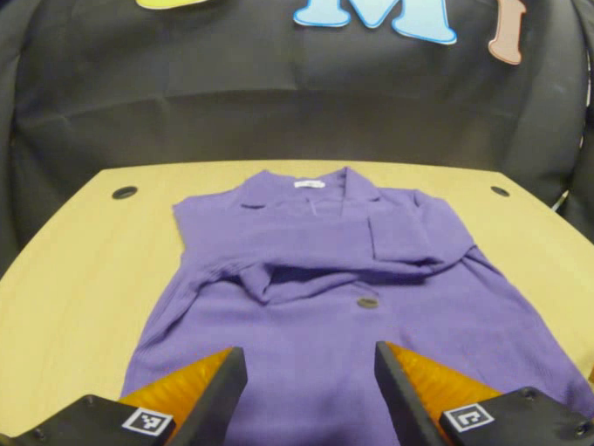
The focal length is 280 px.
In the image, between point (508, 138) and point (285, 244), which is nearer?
point (285, 244)

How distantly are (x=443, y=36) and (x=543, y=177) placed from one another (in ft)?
2.111

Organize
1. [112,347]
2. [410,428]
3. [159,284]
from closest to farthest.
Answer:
[410,428]
[112,347]
[159,284]

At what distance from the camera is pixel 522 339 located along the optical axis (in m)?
0.207

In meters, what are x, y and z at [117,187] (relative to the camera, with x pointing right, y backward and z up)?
(-0.399, -0.523, 0.092)

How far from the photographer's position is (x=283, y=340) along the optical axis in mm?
238

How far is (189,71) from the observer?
51.6 centimetres

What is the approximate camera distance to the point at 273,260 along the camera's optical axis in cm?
29.2

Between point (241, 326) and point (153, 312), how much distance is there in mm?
90

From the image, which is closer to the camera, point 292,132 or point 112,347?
point 112,347

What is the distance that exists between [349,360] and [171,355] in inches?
6.32

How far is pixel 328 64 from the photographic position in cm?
52.6

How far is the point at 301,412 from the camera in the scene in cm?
17.2

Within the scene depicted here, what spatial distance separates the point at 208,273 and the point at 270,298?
0.074 meters

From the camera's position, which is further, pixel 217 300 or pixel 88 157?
pixel 88 157

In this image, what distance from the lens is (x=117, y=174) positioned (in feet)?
1.903

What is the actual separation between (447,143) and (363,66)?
33.2cm

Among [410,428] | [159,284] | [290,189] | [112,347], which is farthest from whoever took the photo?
[290,189]

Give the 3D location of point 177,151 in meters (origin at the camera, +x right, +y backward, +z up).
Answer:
(-0.303, -0.639, 0.205)

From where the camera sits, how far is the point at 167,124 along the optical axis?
594mm

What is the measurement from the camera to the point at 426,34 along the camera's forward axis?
0.460m

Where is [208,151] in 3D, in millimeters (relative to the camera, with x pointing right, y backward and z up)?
(-221, -645, 201)

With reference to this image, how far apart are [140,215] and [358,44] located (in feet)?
1.963
